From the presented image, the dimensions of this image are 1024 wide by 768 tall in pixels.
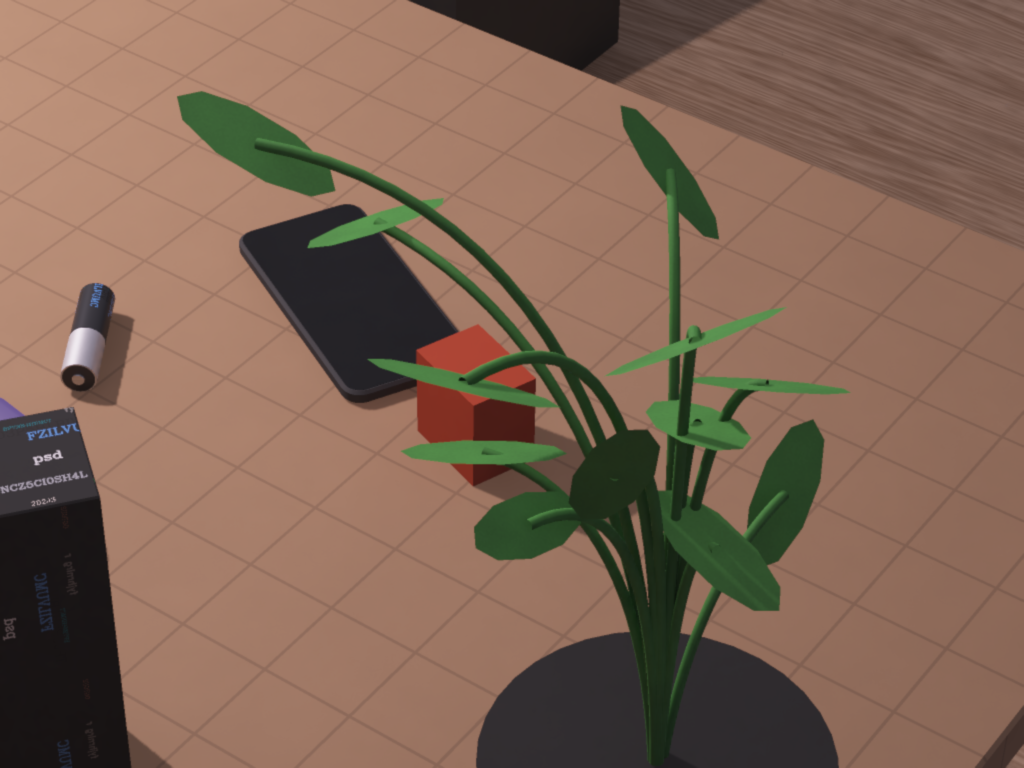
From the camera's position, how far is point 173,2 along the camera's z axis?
64.57 inches

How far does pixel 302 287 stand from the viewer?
142.1 centimetres

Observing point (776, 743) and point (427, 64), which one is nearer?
point (776, 743)

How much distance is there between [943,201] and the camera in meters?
2.83

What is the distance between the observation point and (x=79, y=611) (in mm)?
1082

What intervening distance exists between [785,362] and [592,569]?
181mm

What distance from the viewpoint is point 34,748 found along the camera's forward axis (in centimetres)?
112.2

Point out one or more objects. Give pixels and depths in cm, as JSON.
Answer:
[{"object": "battery", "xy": [87, 337], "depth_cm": 137.3}]

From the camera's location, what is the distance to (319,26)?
1622 millimetres

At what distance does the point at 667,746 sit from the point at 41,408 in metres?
0.46

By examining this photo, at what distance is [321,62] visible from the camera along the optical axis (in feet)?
5.23

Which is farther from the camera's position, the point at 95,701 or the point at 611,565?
the point at 95,701

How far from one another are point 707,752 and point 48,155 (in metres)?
0.65

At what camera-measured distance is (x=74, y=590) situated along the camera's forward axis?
1074 millimetres

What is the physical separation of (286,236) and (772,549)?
50.3 centimetres

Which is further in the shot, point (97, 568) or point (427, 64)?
point (427, 64)

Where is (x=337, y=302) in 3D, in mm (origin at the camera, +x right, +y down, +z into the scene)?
(-89, -42, 1412)

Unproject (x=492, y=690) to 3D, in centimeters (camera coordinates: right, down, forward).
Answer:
(-0.9, 13.5, 121.9)
